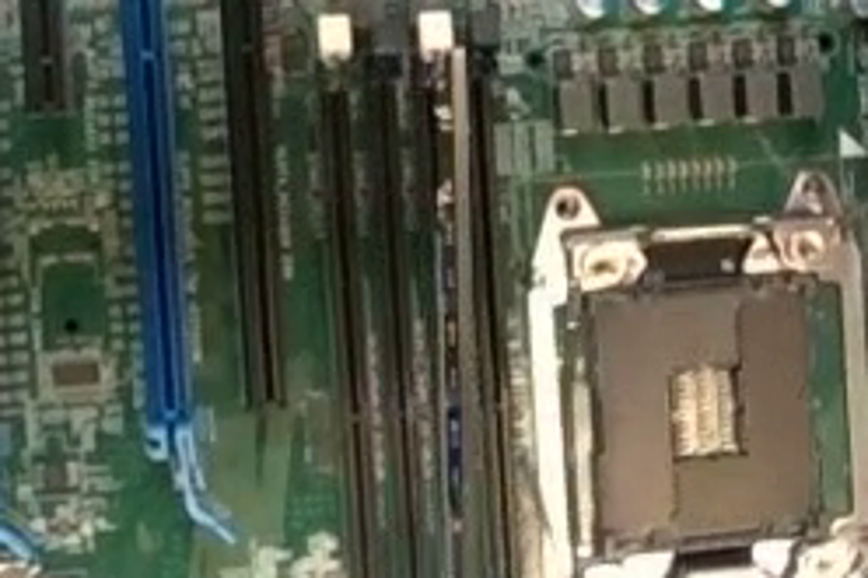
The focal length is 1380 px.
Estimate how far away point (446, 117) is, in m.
0.292
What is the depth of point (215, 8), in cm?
29.3
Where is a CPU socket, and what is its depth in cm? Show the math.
Location: (708, 411)
Endpoints: (525, 391), (867, 374)
Size in pixels = sqrt((867 - 525)^2 + (391 - 374)^2) = 342 px
Actual size ≈ 7.8 cm
Distance from the camera = focal length * actual size / size in pixels = 1380 * 7.8 / 342 = 31.5 cm
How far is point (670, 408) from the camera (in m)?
0.302
